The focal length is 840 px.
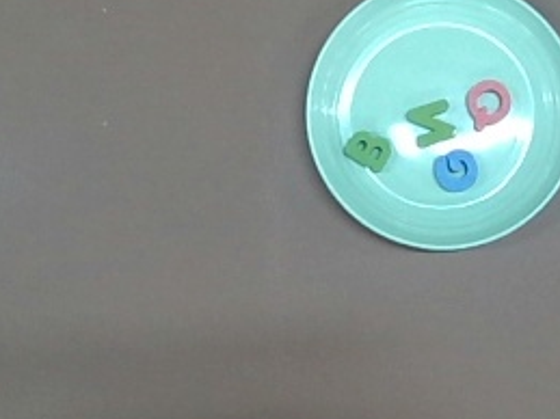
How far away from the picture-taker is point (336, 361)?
627 mm

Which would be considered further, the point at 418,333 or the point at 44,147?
the point at 44,147

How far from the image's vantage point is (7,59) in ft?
2.19

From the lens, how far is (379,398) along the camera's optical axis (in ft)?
2.04

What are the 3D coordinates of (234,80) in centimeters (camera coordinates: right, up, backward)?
(-3.3, 9.7, -64.2)

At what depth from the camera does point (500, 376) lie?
23.95 inches

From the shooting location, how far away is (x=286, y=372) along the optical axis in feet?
2.08

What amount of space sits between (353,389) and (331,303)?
0.219 feet

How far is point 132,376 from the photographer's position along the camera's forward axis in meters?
0.65

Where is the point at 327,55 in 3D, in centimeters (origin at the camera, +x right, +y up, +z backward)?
(3.6, 11.2, -60.8)

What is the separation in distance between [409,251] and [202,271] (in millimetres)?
157

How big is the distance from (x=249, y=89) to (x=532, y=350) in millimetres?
289

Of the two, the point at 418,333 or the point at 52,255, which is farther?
the point at 52,255

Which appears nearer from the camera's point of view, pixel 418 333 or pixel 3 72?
pixel 418 333

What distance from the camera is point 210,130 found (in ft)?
2.11

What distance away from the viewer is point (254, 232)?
2.092 ft

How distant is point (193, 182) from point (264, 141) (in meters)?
0.06

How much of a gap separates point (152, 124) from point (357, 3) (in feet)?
0.59

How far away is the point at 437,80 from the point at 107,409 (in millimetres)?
353

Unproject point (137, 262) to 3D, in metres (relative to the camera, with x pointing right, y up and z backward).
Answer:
(-0.107, -0.040, -0.650)

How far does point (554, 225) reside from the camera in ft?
1.98
